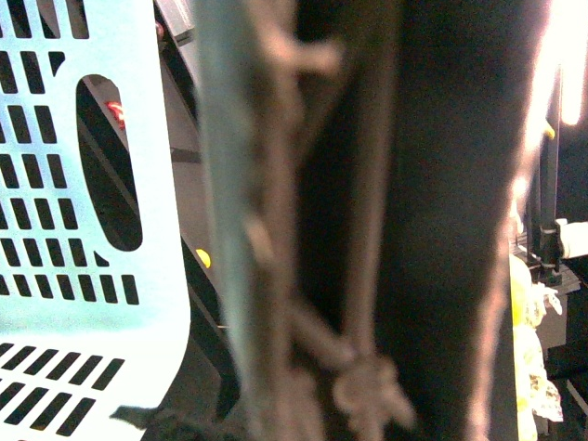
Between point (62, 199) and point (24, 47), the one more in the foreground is point (24, 47).
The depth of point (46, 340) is 24.8 centimeters.
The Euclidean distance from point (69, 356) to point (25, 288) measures 5.2 centimeters.
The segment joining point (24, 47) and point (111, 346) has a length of 18.2 centimeters.
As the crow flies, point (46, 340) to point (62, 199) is 10.0 centimeters.
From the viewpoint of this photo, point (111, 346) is 24.4 centimeters away.
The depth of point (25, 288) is 23.8 centimeters.
